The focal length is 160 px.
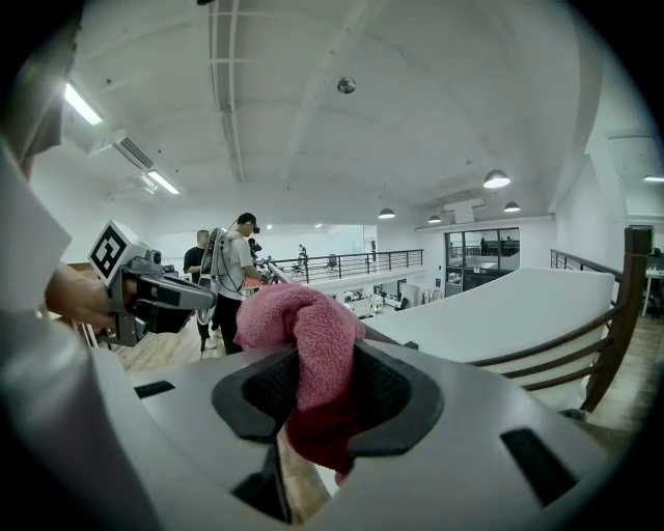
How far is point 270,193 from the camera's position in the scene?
183.23 inches

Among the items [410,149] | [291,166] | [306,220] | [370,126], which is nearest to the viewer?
[370,126]

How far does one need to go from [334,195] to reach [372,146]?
7.663 ft

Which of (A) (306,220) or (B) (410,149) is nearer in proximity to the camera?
(B) (410,149)

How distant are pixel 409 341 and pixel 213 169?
218.77 inches

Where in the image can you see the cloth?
[306, 337]

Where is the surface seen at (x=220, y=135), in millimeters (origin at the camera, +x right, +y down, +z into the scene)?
(-2083, -2476, 2174)

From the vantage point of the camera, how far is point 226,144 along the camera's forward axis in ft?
8.002

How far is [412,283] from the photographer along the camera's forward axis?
28.706 ft

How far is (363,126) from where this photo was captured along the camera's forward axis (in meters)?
2.688

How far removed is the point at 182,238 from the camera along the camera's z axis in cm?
426.9

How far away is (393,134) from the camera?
2846 millimetres

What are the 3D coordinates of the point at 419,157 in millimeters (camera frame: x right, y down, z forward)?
(2530, -2966, 3543)

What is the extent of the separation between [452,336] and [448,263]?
7.496 metres

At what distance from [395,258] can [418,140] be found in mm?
5385

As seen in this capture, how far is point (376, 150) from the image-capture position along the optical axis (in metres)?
3.503

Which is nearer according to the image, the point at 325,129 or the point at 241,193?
the point at 325,129

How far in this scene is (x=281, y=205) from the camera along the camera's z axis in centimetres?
491.9
